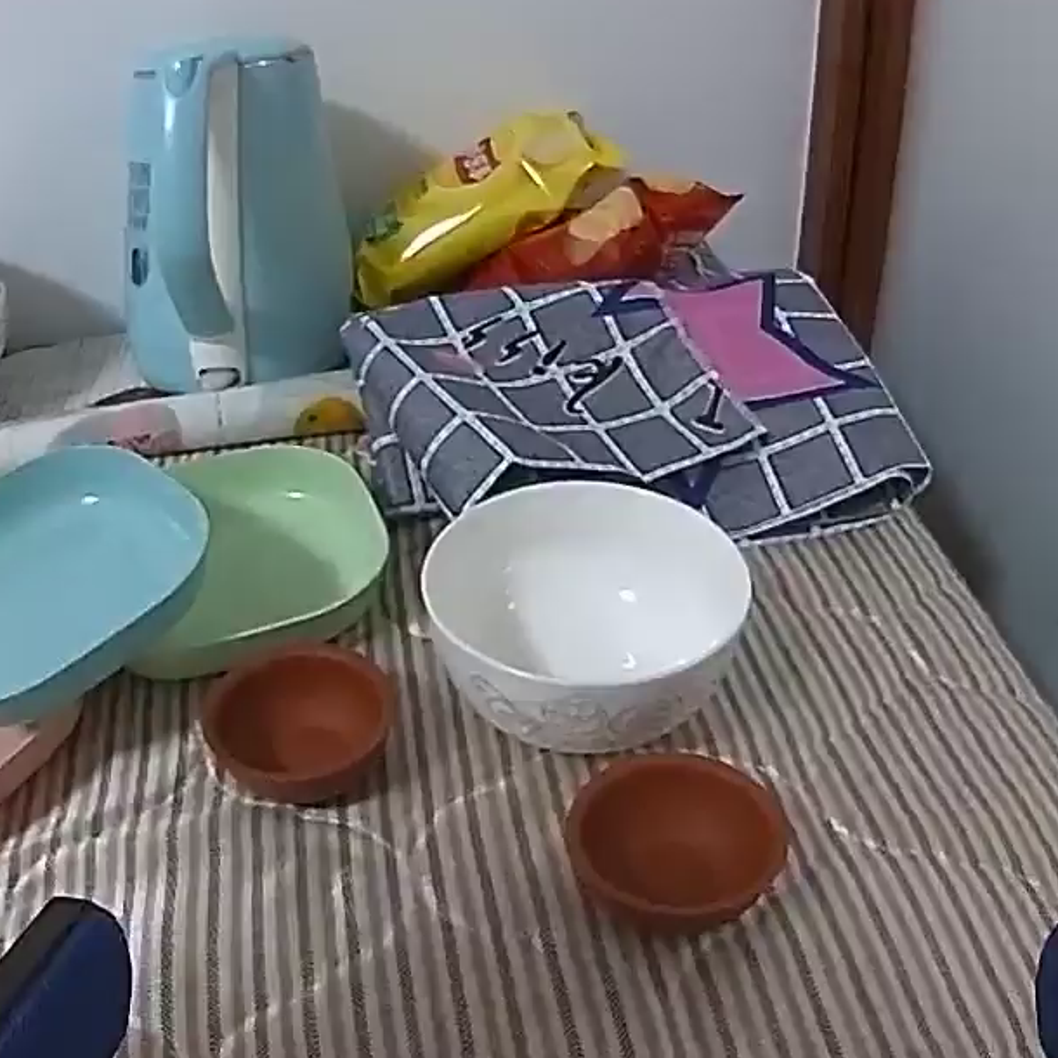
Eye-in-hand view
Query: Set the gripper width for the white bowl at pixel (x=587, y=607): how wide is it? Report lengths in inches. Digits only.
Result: 4.7
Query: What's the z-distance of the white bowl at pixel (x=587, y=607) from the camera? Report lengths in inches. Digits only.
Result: 17.3
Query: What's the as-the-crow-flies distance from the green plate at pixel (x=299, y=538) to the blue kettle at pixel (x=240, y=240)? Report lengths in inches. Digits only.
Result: 7.1
